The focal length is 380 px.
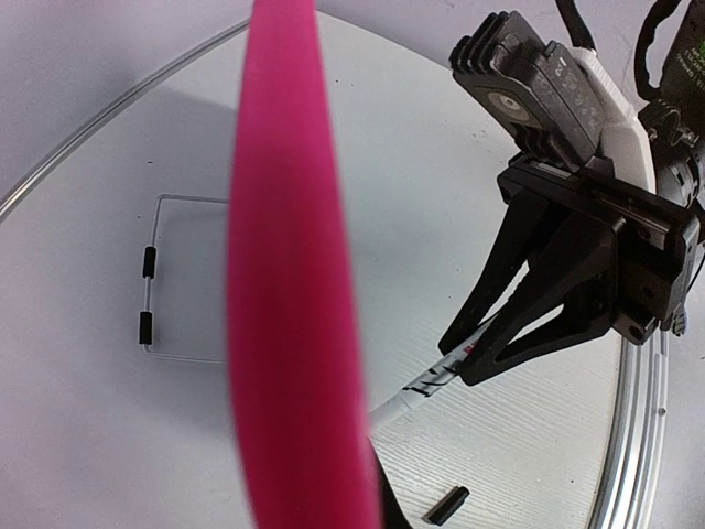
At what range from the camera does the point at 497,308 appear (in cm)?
37.1

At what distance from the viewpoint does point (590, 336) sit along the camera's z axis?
5.84 inches

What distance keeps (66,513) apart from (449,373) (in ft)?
1.017

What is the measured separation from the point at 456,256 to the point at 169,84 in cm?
42.7

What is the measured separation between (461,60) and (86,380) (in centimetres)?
33.3

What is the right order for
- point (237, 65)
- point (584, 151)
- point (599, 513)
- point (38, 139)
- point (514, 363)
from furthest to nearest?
point (237, 65) → point (38, 139) → point (599, 513) → point (514, 363) → point (584, 151)

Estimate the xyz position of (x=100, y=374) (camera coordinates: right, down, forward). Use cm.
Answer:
(-20.1, 9.6, 25.6)

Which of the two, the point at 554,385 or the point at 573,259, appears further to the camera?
the point at 554,385

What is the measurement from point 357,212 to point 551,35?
46.8cm

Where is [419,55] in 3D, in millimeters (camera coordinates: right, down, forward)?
(136, -361, 597)

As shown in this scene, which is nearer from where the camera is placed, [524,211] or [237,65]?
[524,211]

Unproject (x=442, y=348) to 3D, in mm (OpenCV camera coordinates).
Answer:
(43, 39, 154)

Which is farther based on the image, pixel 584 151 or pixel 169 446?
pixel 169 446

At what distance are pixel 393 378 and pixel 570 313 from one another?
19.0cm

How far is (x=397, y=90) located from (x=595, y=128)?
1.530ft

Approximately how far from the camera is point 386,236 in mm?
383

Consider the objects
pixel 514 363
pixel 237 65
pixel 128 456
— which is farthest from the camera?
pixel 237 65

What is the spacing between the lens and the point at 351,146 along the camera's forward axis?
43.6 cm

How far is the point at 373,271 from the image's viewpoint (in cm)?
36.0

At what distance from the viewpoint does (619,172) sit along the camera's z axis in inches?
4.87

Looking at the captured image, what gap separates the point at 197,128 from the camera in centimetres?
40.2

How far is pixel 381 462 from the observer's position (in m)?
0.272

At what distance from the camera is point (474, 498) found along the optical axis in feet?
0.885
